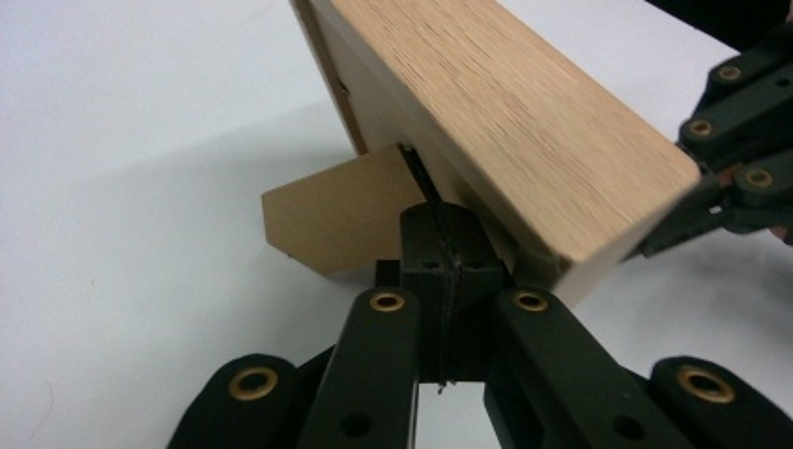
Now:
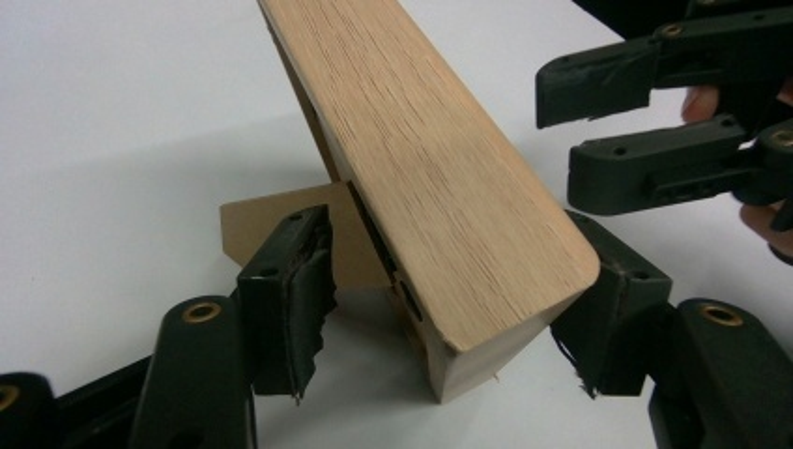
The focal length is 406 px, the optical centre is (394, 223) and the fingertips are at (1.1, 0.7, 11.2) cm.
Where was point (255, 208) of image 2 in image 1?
[299, 190]
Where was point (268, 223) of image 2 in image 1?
[316, 203]
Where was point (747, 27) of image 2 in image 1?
out of view
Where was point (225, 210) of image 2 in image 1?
[266, 198]
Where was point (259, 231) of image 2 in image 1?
[305, 213]
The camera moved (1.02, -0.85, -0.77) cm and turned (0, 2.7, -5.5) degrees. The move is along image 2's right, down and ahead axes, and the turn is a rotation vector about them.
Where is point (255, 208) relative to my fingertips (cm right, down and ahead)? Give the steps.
Same point in image 1: (299, 190)
Lens distortion: small
Corrected for the turn = (299, 190) rotated by (0, -2.7, 5.5) degrees = (282, 180)
Shift in y = 180 - 208 = -28 px
Pixels from centre = 180 - 223 = -43 px
Depth = (focal length * move down - pixels from centre * move ahead) / shift = (406 * (-0.85) - (-43) * (-0.77)) / (-28) = (-345.1 - 33.11) / (-28) = -378.21 / (-28) = 13.5 cm
Right of the camera = (x - centre x) * depth / focal length = (255 - 394) * 13.5 / 406 = -4.6 cm
Down from the camera = (y - centre y) * depth / focal length = (208 - 223) * 13.5 / 406 = -0.5 cm
From the fingertips = (right, down, depth) - fingertips = (-4.6, -0.5, 13.5) - (1.1, 0.7, 11.2) = (-5.7, -1.2, 2.3) cm
Between the fingers? no
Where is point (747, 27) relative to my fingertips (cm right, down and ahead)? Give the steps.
Same point in image 1: out of view, so can't triangulate
Depth by eye ~ 12.6 cm
Right of the camera = (x - centre x) * depth / focal length = (747 - 394) * 12.6 / 406 = 11.0 cm
Down from the camera = (y - centre y) * depth / focal length = (27 - 223) * 12.6 / 406 = -6.1 cm
From the fingertips = (right, down, depth) - fingertips = (11.0, -6.1, 12.6) - (1.1, 0.7, 11.2) = (9.9, -6.8, 1.4) cm
Between the fingers? no
